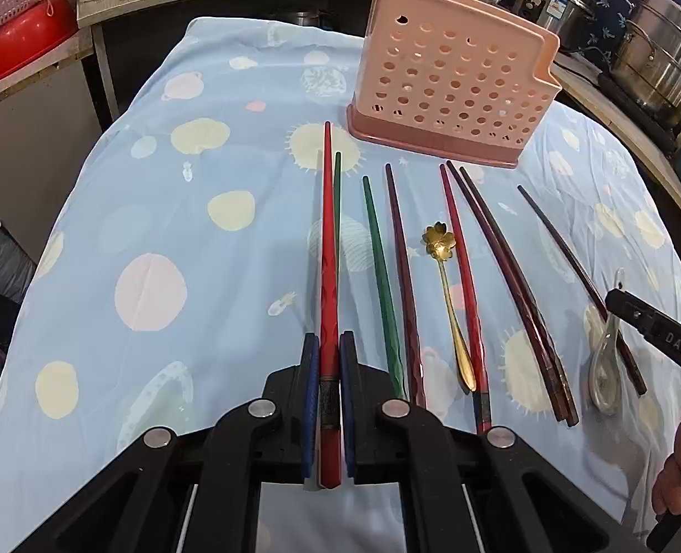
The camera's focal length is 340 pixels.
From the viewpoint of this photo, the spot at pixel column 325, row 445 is 10 cm away.
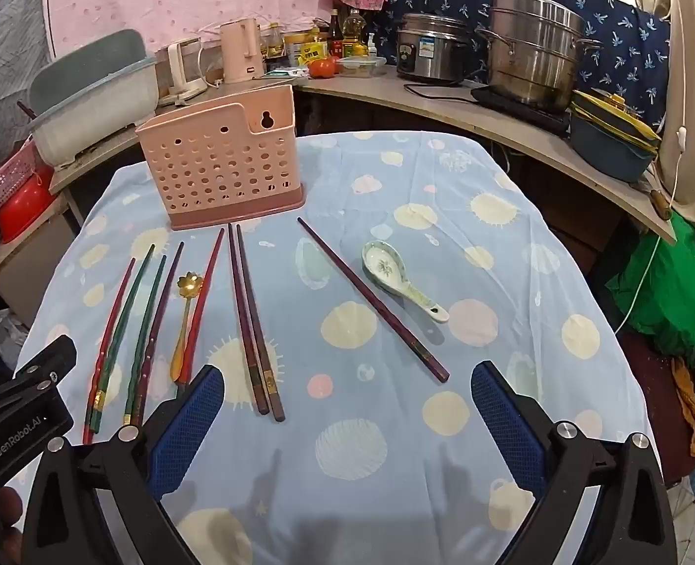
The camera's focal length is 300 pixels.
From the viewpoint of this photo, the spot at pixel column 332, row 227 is 34 cm away.
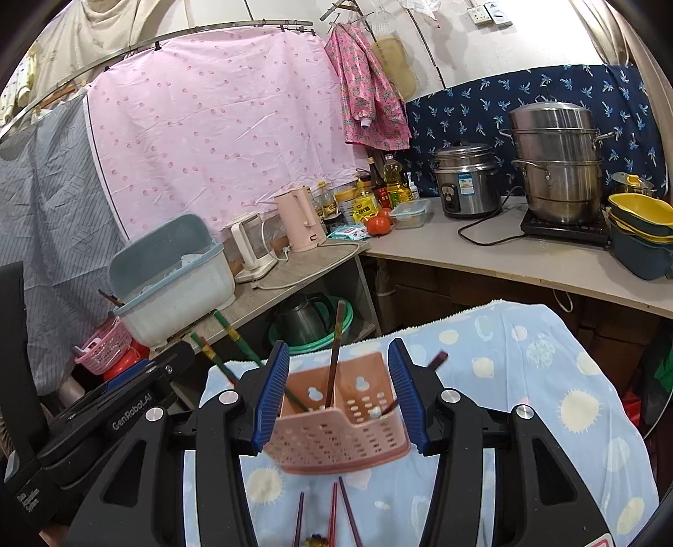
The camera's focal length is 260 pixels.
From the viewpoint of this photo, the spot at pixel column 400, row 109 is 102 cm away.
